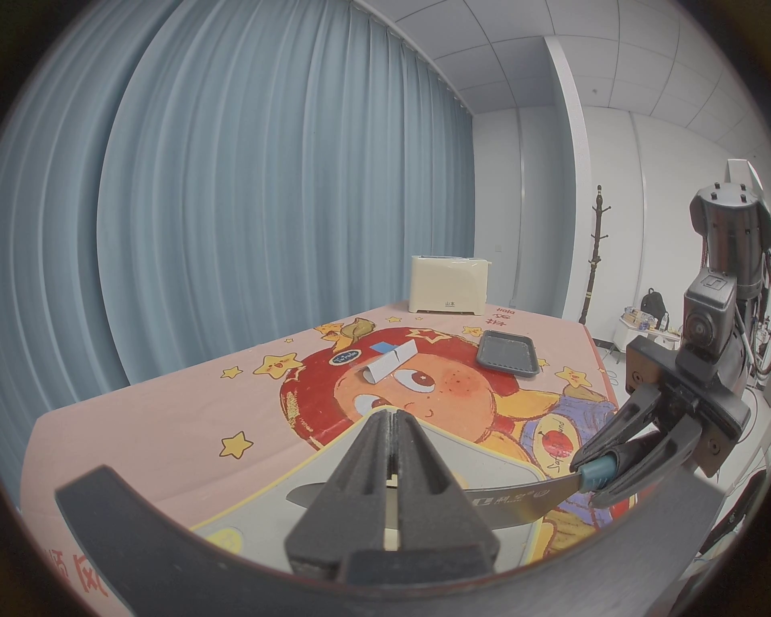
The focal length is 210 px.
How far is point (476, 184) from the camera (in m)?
2.462
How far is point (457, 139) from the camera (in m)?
1.932
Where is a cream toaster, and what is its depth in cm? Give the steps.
Location: (445, 283)
Edges: (410, 284), (486, 286)
Apparent size = √((486 − 410)² + (286 − 284)²) = 76 px
Real size ≈ 21.8 cm
Distance = focal length × real size ÷ apparent size = 210 × 21.8 ÷ 76 = 60.2 cm
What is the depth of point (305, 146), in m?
0.772
